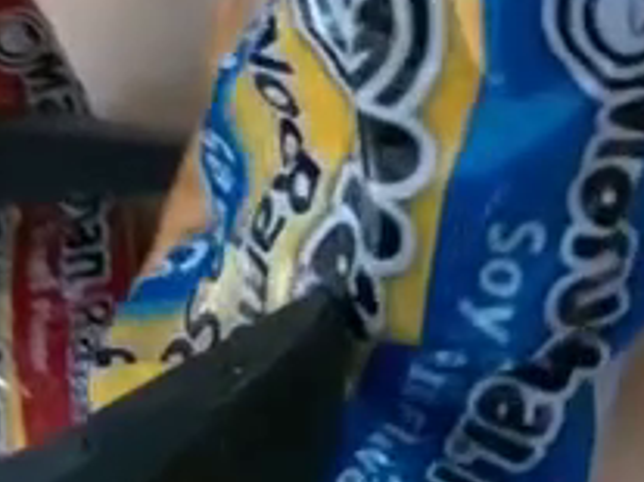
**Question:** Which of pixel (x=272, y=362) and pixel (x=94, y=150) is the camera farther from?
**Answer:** The farther one is pixel (x=94, y=150).

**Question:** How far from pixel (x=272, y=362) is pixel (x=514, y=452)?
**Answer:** 3.3cm

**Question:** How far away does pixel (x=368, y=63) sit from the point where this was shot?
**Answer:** Estimated at 10.4cm.

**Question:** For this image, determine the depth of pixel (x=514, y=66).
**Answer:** Pixel (x=514, y=66) sits about 9.7cm away.

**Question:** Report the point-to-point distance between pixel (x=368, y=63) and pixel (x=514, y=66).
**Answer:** About 1.5cm, straight-line.

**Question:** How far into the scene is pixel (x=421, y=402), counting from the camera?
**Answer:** The depth is 10.7cm.

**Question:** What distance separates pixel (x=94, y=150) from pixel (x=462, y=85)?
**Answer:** My estimate is 11.6cm.

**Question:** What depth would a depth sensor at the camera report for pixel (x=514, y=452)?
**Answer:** 10.8cm.

